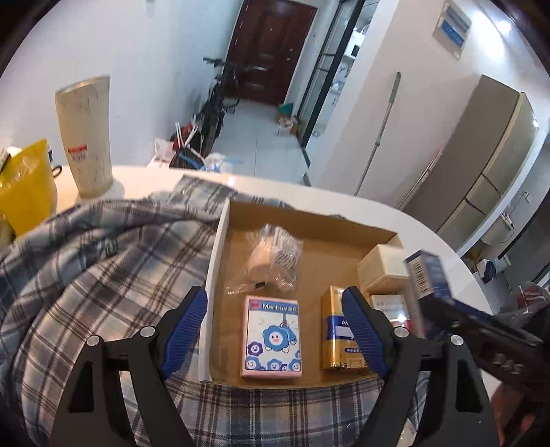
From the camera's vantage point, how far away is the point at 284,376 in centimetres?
13.7

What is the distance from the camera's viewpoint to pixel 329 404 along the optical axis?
0.473 ft

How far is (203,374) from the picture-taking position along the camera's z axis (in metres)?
0.111

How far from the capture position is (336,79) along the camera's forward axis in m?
1.798

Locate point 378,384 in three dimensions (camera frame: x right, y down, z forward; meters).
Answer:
(0.112, 0.165, 0.164)

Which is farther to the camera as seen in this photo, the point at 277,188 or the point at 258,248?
the point at 277,188

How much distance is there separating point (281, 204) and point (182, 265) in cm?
16.7

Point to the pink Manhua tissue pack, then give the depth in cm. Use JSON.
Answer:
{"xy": [272, 337], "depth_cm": 15.6}

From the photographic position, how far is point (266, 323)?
0.537 feet

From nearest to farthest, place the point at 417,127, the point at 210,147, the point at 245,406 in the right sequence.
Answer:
1. the point at 245,406
2. the point at 417,127
3. the point at 210,147

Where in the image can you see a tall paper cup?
[86,138]

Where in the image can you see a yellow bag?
[26, 186]

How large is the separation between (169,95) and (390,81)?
155.2cm

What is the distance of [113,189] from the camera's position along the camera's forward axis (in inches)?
9.68

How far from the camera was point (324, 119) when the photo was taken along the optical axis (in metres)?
2.240

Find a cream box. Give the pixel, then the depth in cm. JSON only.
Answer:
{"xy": [382, 268], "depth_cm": 20.9}

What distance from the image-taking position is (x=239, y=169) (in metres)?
1.717

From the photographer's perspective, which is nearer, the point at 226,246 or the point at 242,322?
the point at 242,322

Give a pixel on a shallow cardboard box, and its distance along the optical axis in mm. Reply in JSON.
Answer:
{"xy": [309, 217], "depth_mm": 248}

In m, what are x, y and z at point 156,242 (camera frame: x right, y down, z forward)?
(-0.120, 0.011, 0.192)

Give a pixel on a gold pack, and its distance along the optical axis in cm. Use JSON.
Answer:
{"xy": [339, 335], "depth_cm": 17.1}

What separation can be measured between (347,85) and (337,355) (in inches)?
62.92

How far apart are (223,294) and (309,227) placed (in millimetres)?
130
